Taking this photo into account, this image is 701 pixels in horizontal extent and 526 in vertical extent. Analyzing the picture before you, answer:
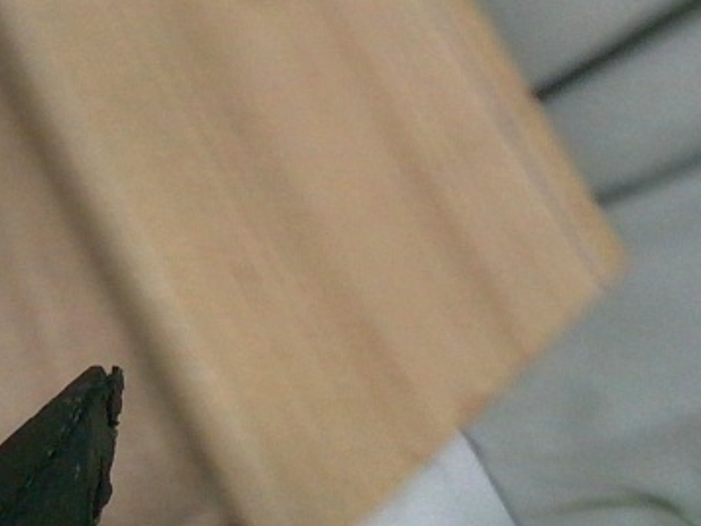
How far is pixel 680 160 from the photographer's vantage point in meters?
0.40

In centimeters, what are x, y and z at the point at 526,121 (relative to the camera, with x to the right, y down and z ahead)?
(8.8, -7.1, 38.6)

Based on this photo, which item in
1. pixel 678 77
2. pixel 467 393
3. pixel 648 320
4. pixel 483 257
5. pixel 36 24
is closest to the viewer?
pixel 36 24

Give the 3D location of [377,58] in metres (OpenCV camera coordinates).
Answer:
(0.011, -0.084, 0.314)

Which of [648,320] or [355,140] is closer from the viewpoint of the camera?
[355,140]

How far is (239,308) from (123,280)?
0.107 feet

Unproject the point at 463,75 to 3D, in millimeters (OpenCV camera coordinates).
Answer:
(53, -87, 359)

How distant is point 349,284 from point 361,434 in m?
0.05

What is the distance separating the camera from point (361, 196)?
0.27 meters

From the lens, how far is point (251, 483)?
0.20m

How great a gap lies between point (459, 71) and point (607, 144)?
4.20 inches

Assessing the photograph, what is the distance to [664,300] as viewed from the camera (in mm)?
431

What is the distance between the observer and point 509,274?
0.31 metres

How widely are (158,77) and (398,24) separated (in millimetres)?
145

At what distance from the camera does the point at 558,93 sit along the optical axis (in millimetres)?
422

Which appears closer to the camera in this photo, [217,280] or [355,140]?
[217,280]

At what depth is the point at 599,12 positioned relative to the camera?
38.5cm

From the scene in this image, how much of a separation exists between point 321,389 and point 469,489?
362 mm

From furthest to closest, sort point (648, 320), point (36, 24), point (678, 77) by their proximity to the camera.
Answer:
1. point (648, 320)
2. point (678, 77)
3. point (36, 24)

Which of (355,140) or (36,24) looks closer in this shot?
(36,24)

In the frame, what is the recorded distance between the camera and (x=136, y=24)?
0.23 meters

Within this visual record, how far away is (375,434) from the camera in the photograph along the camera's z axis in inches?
9.00
